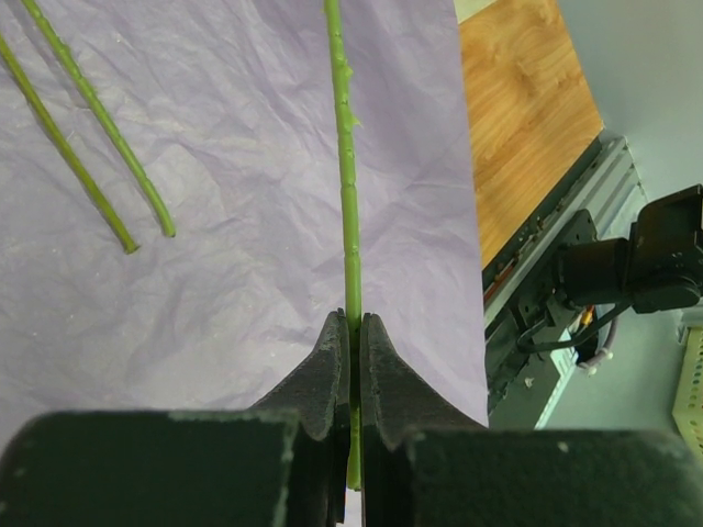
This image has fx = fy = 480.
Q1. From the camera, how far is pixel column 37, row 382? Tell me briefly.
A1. The camera is 192 millimeters from pixel column 37, row 382.

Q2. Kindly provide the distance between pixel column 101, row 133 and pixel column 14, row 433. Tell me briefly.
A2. Somewhere around 132 millimeters.

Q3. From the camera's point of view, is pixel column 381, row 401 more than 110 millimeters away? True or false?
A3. False

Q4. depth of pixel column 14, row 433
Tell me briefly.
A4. The depth is 183 millimeters.

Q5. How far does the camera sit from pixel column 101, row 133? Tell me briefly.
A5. About 221 millimeters from the camera.

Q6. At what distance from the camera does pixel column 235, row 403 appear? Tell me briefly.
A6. Its depth is about 244 millimeters.

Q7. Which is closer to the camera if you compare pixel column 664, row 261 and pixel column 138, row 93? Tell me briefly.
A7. The closer one is pixel column 138, row 93.

